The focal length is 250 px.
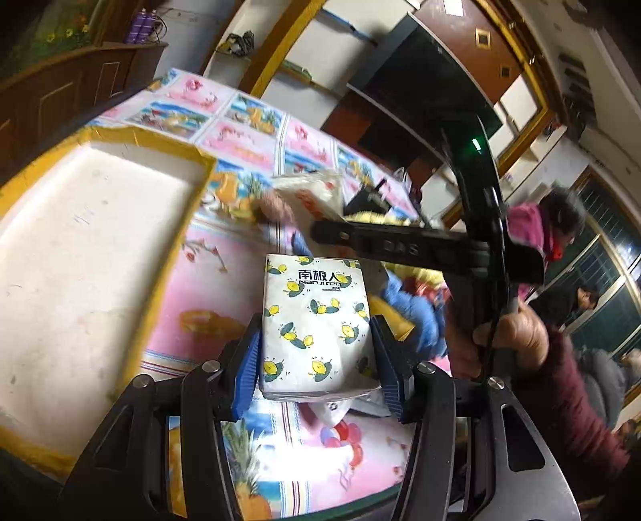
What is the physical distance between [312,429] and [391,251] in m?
0.14

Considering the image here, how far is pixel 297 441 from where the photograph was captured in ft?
0.47

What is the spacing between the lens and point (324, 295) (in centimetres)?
11.8

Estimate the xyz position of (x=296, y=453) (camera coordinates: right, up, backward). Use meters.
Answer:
(-0.015, -0.136, -0.137)

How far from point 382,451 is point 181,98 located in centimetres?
63.7

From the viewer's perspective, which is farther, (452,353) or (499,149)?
(499,149)

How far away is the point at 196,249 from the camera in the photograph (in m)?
0.21

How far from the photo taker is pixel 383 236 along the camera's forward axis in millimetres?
144

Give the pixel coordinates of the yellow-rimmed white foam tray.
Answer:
(80, 261)

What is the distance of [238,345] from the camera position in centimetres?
9.2

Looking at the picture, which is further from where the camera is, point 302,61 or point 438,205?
point 438,205

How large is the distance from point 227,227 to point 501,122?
229.3 cm

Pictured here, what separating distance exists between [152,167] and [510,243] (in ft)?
1.11

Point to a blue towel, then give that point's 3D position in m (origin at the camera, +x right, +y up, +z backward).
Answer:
(413, 313), at (0.101, -0.054, -0.245)

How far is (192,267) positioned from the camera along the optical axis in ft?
0.63

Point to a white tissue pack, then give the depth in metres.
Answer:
(317, 321), 0.110 metres

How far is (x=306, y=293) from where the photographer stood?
11.8 centimetres

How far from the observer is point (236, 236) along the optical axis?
24.5cm

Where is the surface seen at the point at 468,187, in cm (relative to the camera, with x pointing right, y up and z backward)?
(8.9, 4.4, -12.1)
